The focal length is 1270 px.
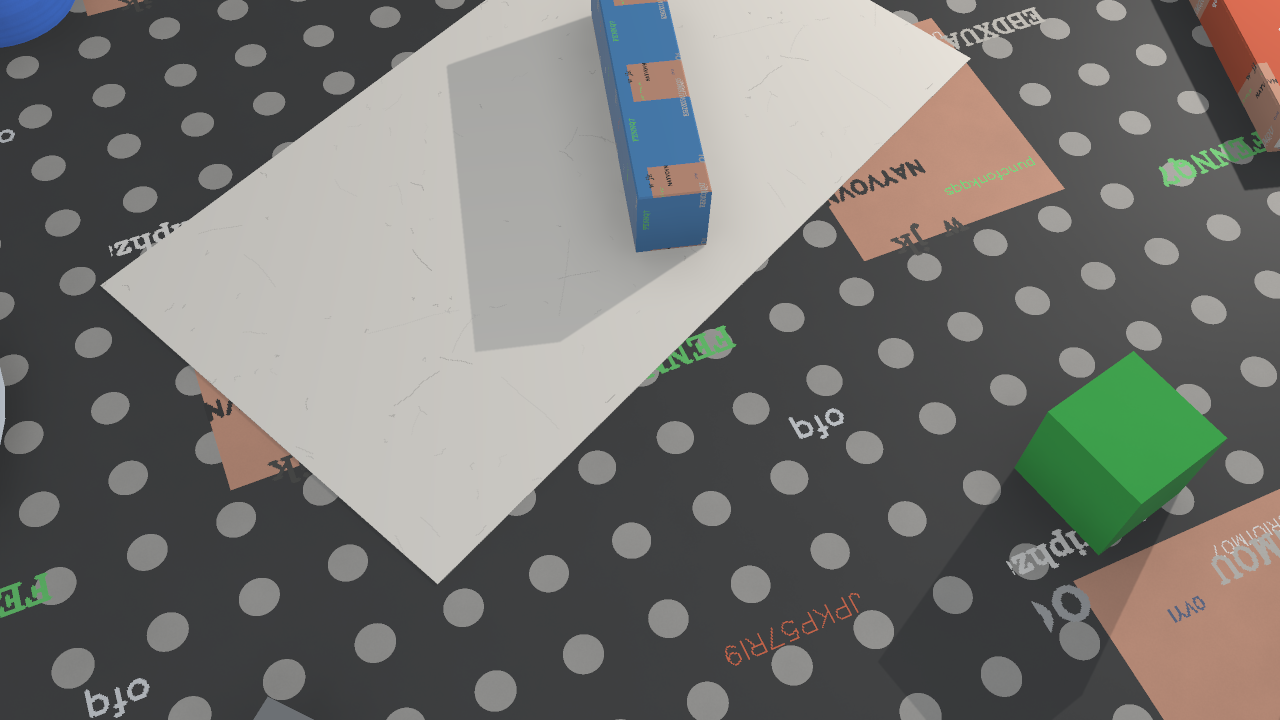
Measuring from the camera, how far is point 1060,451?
57.2cm

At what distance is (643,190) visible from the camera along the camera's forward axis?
2.092 ft

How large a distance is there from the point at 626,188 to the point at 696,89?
94 mm

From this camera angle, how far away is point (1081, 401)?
56.8 centimetres

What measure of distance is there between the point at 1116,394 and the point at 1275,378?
12.9cm

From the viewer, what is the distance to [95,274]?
66.1 centimetres

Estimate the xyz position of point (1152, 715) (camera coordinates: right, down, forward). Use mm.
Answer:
(222, 154, 550)

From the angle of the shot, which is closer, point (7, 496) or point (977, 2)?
point (7, 496)

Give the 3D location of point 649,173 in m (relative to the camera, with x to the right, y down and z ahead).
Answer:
(0.005, -0.095, 0.644)

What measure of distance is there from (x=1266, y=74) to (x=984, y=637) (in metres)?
0.381

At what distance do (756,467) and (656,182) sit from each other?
0.153 m

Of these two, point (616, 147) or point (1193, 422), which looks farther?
point (616, 147)

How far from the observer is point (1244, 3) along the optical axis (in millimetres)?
749

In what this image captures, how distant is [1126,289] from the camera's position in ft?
2.195

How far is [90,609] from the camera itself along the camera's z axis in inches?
22.26

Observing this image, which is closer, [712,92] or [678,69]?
[678,69]

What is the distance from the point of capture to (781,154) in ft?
2.337
